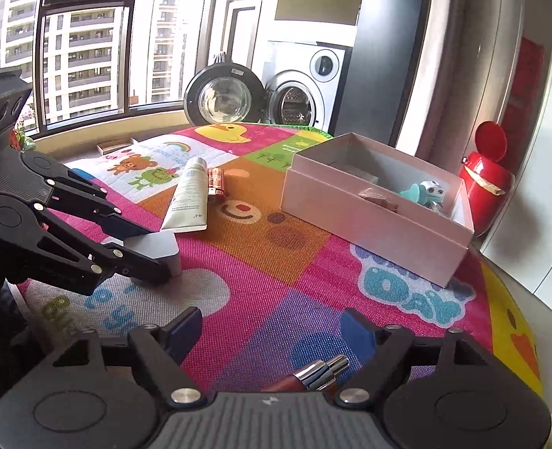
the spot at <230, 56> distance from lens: 6.3 ft.
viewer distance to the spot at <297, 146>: 1.7 ft.
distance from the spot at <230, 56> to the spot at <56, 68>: 4.7 ft.
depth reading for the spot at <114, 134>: 6.0 ft.
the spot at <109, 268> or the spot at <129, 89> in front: The spot at <109, 268>.
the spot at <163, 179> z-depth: 1.1 ft.
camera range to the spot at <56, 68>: 4.9 ft.
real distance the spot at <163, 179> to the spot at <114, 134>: 6.3 ft.
